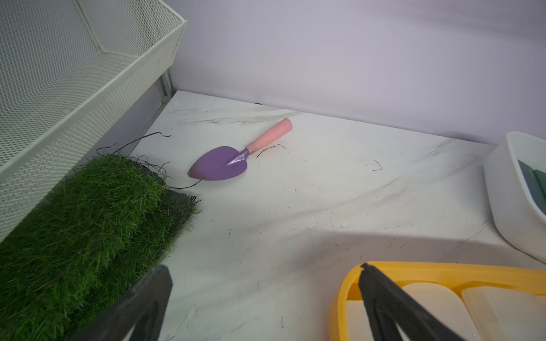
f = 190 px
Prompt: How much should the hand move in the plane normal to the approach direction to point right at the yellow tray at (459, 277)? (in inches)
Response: To center the yellow tray at (459, 277) on the tool axis, the gripper moves 8.1 inches to the right and 4.1 inches down.

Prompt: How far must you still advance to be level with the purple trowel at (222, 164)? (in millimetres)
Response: Roughly 242 millimetres ahead of the tips.

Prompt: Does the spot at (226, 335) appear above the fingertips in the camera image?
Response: No.

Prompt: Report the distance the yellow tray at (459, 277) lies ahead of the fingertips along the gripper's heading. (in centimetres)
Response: Approx. 7.2 centimetres.

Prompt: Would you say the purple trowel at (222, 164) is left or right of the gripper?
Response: From what I can see, left.

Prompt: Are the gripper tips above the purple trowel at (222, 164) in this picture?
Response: No.

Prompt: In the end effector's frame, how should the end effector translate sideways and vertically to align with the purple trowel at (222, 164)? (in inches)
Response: Move 3.2 inches to the left and 2.3 inches down.

